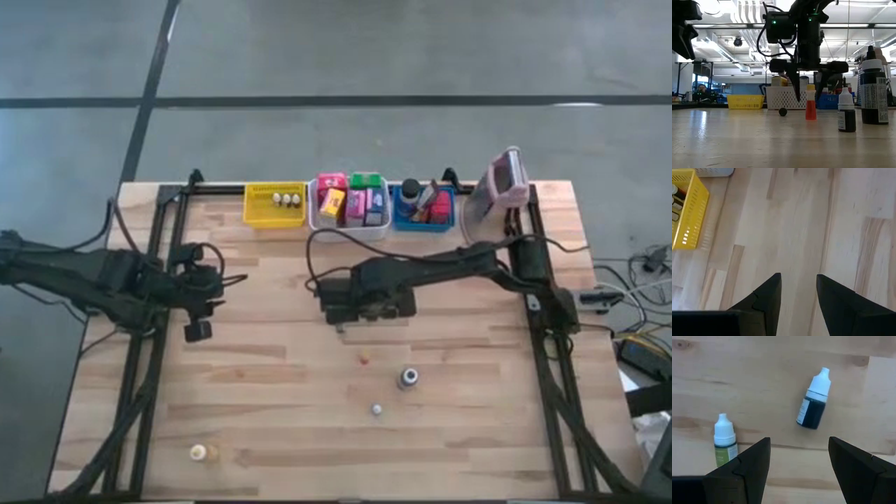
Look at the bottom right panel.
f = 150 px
Input: For a student exercise: find the displacement, in the gripper frame, from the fingertips to the white cap near (819, 385). Give it in cm. Positive means right and down and forward.
Output: [1, -4, 2]
